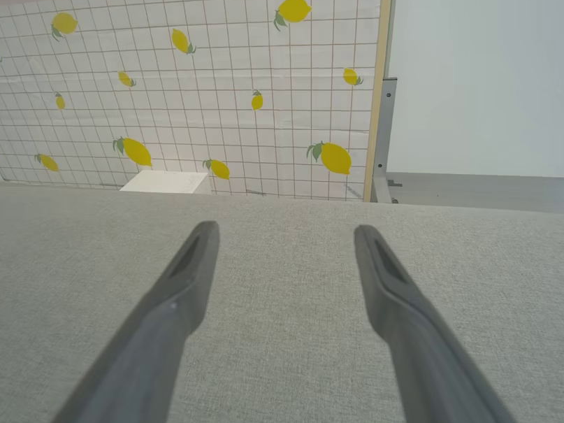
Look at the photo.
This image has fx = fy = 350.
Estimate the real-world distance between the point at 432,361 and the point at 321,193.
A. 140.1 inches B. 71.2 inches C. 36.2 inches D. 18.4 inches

C

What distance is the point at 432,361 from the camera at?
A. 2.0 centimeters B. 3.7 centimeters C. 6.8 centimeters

C

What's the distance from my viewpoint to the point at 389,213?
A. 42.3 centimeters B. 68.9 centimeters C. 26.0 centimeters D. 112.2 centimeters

A

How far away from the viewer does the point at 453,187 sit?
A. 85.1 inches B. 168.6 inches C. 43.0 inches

C

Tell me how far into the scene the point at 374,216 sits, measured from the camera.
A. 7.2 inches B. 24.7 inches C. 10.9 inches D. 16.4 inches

D

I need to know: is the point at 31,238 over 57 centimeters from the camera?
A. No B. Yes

A

